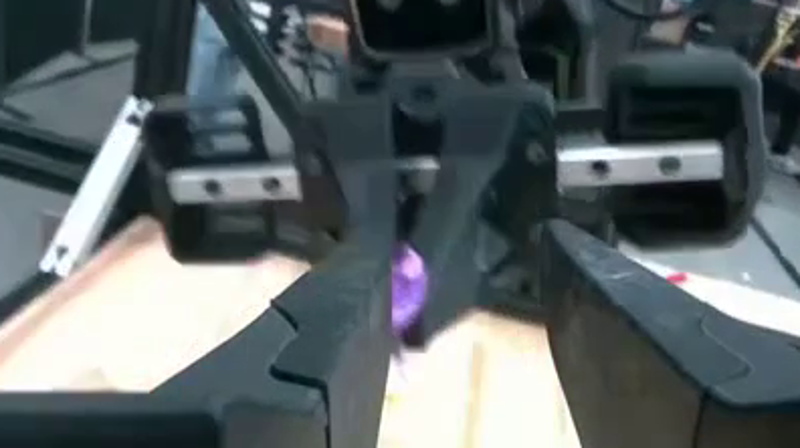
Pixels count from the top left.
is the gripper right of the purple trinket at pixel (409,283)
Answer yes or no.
Yes.
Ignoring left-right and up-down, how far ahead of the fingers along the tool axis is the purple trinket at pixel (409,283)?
0.014 m.
